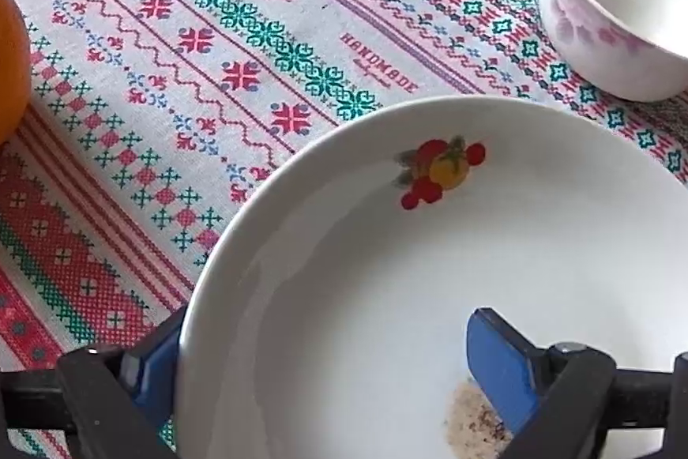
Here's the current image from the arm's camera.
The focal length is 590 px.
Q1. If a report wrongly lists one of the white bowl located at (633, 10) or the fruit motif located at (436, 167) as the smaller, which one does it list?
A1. the white bowl

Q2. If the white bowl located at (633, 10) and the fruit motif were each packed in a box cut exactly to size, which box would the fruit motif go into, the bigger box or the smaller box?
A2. the smaller box

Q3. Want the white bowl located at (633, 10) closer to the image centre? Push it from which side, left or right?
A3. right

